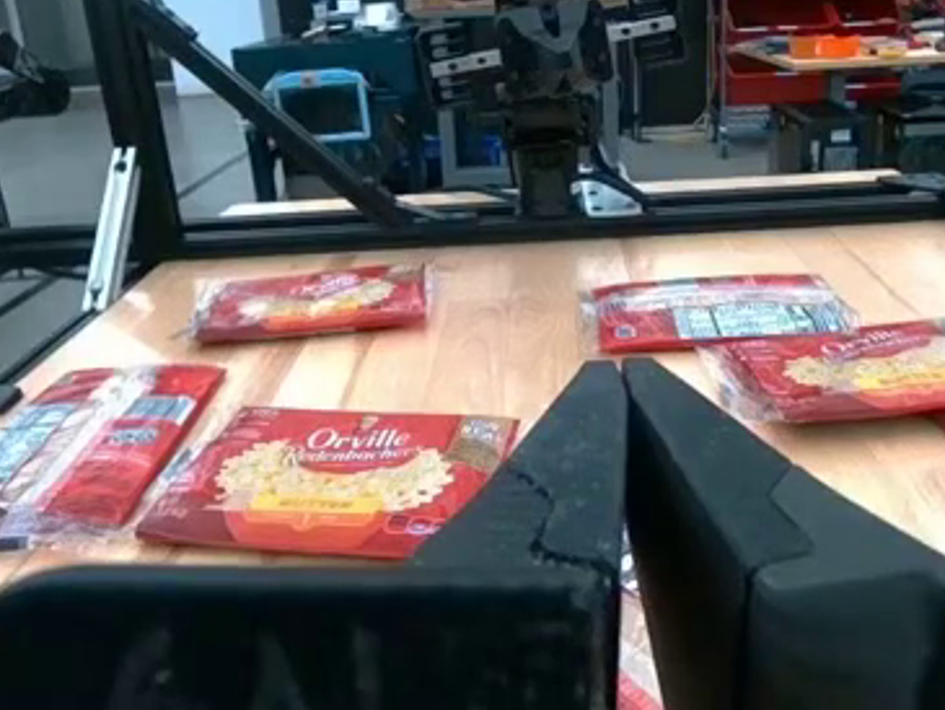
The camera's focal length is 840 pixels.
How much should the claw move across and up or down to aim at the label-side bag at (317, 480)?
Roughly 11.3 centimetres to the left and 18.9 centimetres down.
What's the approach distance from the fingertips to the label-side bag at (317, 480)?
24.0 centimetres.
